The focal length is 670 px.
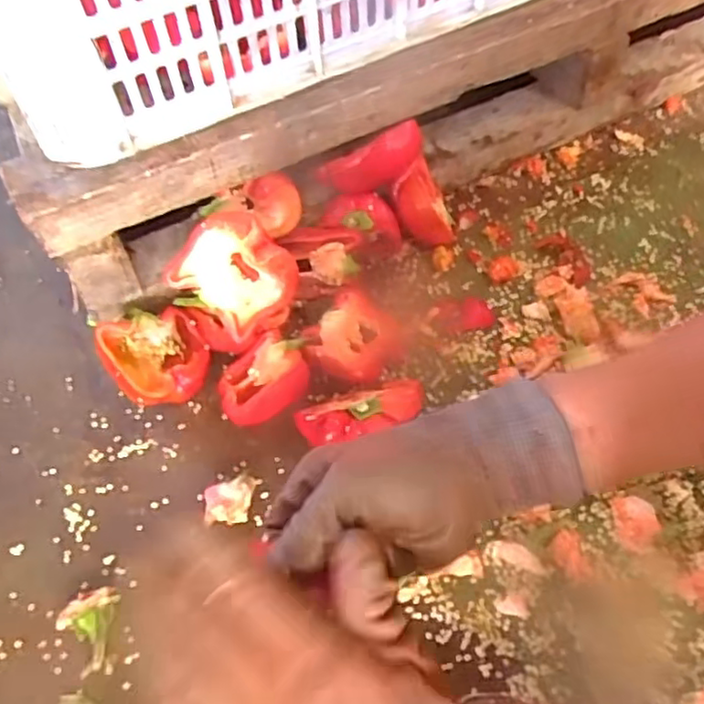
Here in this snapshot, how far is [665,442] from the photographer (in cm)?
30.7

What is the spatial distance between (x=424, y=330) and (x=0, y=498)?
14.87 inches

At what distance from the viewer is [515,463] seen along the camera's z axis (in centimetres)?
30.7

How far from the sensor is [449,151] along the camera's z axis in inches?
26.98

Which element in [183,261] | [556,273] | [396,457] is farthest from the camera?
[556,273]

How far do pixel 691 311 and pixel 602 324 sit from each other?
89 millimetres

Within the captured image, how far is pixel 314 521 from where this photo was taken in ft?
0.971

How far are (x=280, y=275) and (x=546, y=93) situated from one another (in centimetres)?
35.1

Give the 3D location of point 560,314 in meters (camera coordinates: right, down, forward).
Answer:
(0.187, -0.033, 0.598)

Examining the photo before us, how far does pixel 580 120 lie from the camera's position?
2.344 ft

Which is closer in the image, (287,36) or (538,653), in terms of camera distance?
(538,653)

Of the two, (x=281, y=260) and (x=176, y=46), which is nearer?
(x=176, y=46)

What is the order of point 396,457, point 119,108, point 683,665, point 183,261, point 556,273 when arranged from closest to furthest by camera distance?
point 396,457 → point 683,665 → point 119,108 → point 183,261 → point 556,273

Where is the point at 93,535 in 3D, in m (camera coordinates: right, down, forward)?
(-0.199, 0.141, 0.514)

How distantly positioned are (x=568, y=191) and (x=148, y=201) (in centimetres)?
42.4

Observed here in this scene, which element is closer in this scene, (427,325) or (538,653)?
(538,653)

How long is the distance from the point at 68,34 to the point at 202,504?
346 mm

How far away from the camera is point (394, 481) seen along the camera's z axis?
29.7 centimetres

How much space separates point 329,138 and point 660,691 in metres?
0.485

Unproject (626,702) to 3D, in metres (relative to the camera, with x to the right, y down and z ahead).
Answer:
(0.175, 0.224, 0.426)

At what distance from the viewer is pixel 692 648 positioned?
0.440 m

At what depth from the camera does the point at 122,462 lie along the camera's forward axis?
1.804ft

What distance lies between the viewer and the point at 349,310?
1.850 ft
